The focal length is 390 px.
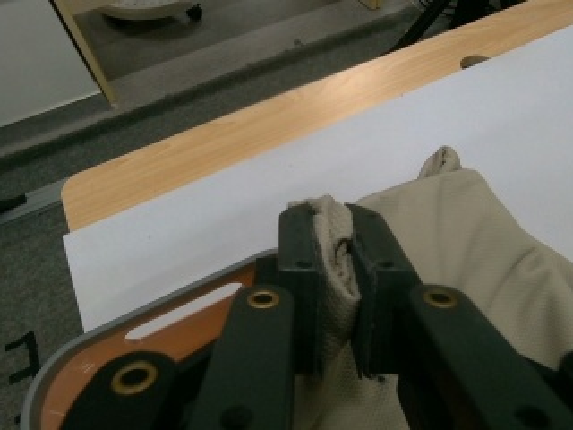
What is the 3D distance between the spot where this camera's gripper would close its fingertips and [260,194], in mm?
284

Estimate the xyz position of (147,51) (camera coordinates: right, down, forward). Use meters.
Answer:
(-0.560, -0.662, 1.553)

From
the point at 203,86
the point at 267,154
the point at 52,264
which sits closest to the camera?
the point at 267,154

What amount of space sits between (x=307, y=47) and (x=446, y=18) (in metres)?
0.639

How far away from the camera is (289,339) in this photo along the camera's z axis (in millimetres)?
61

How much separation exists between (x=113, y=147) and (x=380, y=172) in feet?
3.690

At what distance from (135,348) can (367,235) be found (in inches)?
8.71

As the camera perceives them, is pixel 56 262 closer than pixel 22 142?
Yes

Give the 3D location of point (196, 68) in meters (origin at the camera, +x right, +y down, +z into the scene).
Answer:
(-0.347, -0.561, 1.482)

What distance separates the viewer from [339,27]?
1.604m

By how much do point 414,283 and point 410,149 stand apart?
369mm

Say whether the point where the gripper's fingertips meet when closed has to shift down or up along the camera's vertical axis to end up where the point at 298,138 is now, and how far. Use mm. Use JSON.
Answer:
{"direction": "up", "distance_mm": 91}

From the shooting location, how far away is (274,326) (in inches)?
2.50

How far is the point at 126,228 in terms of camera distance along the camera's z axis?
1.231ft

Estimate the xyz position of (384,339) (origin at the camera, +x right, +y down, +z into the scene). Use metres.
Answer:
(0.020, 0.025, 0.079)

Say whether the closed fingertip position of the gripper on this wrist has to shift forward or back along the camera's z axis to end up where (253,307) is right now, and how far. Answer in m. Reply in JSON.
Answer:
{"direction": "back", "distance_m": 0.044}

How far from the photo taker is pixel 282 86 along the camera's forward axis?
1.431 meters

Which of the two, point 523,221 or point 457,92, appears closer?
point 523,221

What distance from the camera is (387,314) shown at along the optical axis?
0.255 ft

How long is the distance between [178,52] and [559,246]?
5.021ft

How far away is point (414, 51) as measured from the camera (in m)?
0.546

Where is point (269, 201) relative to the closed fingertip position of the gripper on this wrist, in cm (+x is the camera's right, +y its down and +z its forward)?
(-2.7, -2.0, 27.6)

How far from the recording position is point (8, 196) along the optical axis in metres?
1.187

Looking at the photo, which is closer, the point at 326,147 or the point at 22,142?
the point at 326,147

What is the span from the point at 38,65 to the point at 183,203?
1.114 metres

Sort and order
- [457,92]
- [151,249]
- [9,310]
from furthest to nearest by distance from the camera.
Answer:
1. [9,310]
2. [457,92]
3. [151,249]

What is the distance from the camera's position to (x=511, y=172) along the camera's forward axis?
1.302 ft
